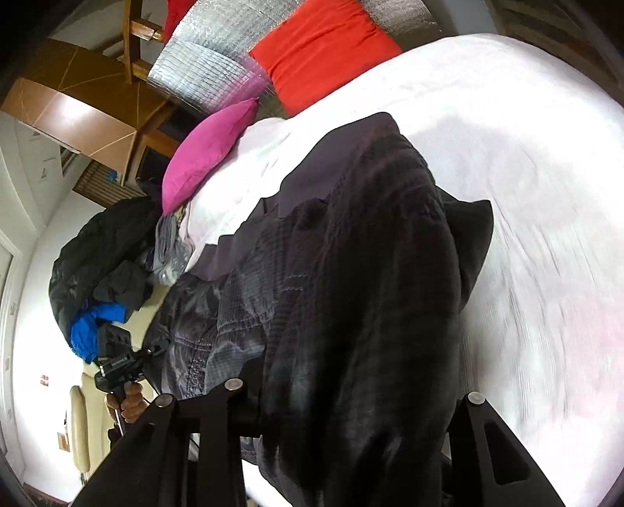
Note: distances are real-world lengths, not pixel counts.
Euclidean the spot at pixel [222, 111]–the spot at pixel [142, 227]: 50.0 cm
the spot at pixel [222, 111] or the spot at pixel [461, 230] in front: The spot at pixel [461, 230]
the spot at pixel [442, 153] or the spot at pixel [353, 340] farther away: The spot at pixel [442, 153]
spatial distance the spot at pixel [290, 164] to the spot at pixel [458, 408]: 45.2 cm
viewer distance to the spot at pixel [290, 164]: 42.4 cm
